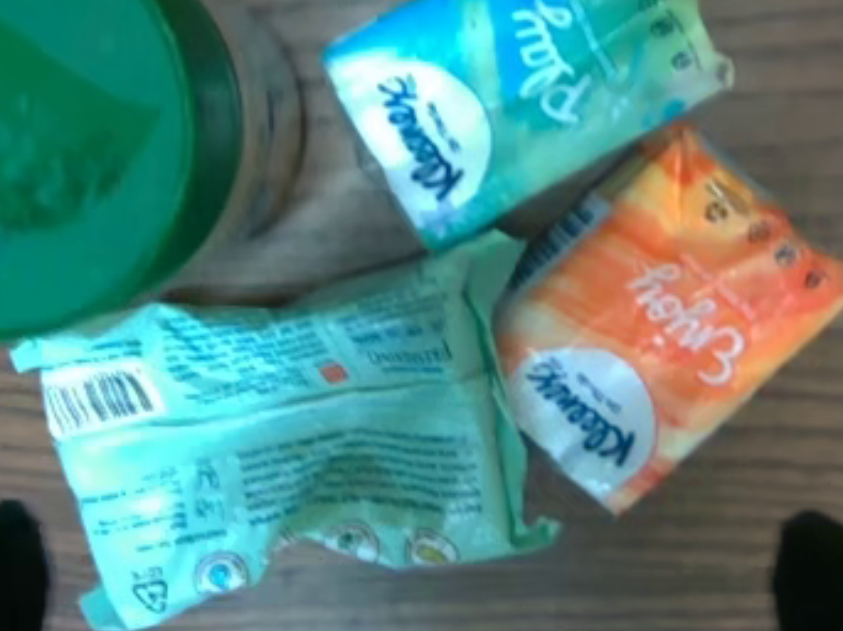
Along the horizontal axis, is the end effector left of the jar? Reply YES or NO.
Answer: NO.
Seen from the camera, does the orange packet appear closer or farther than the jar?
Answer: Farther.
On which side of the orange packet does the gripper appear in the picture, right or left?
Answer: Left.
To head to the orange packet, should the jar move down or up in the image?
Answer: Down.
